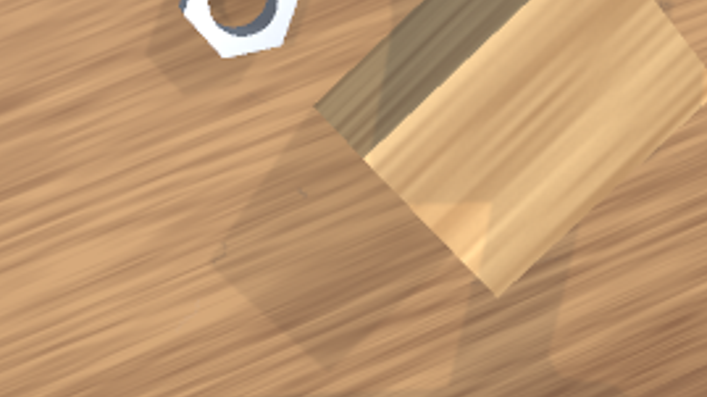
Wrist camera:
Would you say the spot at <245, 243> or the spot at <72, 27> is farther from the camera?

the spot at <245, 243>

Camera distance of the nut seen at <264, 22> (centimetres)?

about 13.5 cm

What's the depth of the block seen at <519, 95> in this frame (centimetres)?

about 12.6 cm

